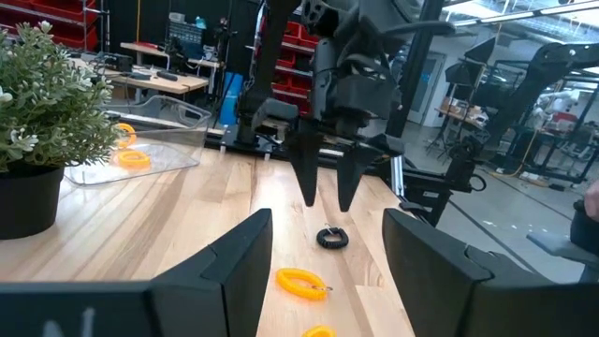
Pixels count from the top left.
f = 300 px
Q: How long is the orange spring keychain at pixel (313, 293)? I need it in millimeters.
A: around 64 millimeters
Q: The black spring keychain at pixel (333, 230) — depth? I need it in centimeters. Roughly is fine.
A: Approximately 48 centimeters.
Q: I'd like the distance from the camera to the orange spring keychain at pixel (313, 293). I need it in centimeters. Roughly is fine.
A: That's 34 centimeters.
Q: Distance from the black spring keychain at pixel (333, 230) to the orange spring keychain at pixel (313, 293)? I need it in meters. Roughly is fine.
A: Approximately 0.15 meters.
